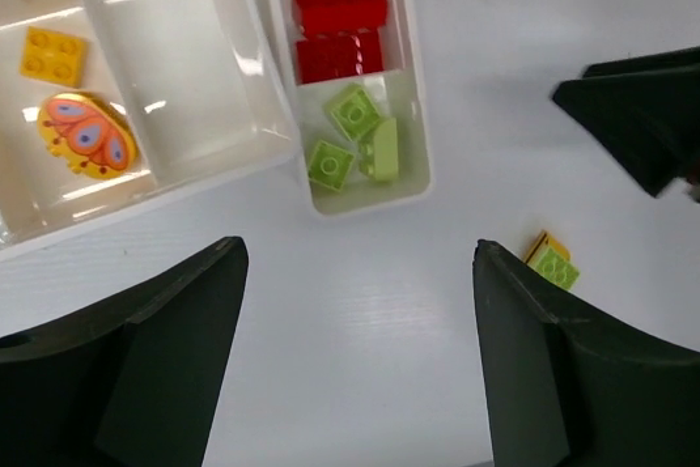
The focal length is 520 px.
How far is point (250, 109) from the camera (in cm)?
39.2
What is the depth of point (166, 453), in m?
0.097
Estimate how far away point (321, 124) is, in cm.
40.7
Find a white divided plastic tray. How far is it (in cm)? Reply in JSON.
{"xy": [160, 4], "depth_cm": 36.1}
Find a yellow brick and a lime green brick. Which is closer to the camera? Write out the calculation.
Yellow brick: pixel (52, 54), depth ≈ 32.7 cm
Lime green brick: pixel (352, 110), depth ≈ 39.7 cm
Depths: 32.7 < 39.7
Closer to the camera: yellow brick
